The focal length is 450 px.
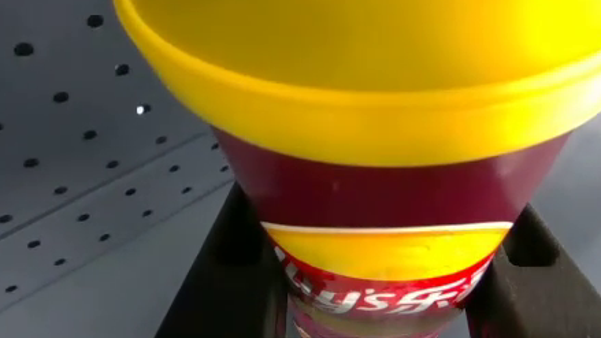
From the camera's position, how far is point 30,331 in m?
0.25

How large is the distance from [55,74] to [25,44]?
0.65 inches

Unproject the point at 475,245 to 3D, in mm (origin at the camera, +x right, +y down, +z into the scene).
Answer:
(25, 11, 61)

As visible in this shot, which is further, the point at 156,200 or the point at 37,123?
the point at 156,200

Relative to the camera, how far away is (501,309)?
0.07 metres

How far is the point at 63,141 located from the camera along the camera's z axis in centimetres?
21.6

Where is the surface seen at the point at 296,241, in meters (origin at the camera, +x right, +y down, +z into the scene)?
(0.000, 0.010, 0.064)

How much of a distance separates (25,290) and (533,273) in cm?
26.4

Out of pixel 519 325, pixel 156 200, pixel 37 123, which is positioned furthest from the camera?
pixel 156 200

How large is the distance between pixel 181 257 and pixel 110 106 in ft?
0.31

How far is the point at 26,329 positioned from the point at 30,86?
0.13 meters

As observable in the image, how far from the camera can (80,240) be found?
25.4cm

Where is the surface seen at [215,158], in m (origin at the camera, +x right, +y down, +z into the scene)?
(-0.050, -0.007, 0.274)

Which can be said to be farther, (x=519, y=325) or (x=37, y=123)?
(x=37, y=123)

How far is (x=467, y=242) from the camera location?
6.0 cm

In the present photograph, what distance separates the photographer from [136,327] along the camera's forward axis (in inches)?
9.51

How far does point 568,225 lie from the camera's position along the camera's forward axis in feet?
0.81

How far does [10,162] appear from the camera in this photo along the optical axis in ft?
0.68

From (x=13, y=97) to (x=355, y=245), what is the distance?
187 mm

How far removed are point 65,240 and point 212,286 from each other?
20.7 cm

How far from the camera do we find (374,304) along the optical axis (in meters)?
0.07

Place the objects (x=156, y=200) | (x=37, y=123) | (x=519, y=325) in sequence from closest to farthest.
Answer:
(x=519, y=325)
(x=37, y=123)
(x=156, y=200)

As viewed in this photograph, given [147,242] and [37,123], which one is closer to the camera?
[37,123]
